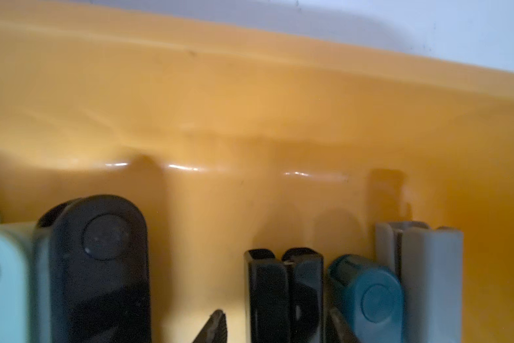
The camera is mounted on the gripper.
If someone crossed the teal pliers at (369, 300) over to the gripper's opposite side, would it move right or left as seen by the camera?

Left

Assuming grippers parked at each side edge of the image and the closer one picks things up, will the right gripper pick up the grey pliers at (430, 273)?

Yes

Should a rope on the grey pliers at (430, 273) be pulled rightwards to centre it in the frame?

No

